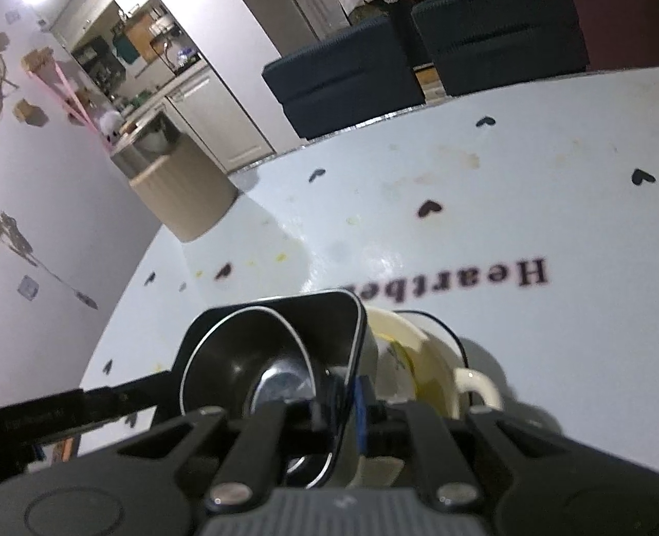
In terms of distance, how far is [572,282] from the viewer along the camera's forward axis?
0.26 m

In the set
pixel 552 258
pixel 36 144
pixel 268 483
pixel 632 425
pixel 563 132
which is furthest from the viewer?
pixel 36 144

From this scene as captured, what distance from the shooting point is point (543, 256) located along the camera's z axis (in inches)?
11.53

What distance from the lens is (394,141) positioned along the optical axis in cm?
53.6

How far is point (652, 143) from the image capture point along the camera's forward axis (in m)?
0.30

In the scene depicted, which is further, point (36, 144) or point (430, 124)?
point (36, 144)

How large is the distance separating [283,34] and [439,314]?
2299 mm

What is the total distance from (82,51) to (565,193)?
3.59 meters

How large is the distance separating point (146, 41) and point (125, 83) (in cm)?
60.0

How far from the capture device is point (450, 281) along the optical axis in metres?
0.33

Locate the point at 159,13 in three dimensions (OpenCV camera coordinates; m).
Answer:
(-1.247, -1.876, 2.138)

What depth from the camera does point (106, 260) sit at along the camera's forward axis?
1.15 m

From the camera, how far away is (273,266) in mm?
477

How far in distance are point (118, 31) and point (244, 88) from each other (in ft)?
5.28

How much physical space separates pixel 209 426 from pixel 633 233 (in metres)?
0.35

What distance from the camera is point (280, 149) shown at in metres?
2.58

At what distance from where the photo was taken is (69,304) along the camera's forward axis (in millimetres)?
1017

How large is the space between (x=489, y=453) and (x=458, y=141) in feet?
1.52

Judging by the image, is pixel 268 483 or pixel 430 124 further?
pixel 430 124

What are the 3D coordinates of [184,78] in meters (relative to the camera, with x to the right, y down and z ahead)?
(-1.004, -1.324, 2.291)

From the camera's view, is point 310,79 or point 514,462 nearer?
point 514,462

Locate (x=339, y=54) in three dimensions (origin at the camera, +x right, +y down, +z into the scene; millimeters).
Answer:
(20, -545, 868)

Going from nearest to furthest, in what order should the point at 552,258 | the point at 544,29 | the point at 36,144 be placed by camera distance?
the point at 552,258
the point at 544,29
the point at 36,144
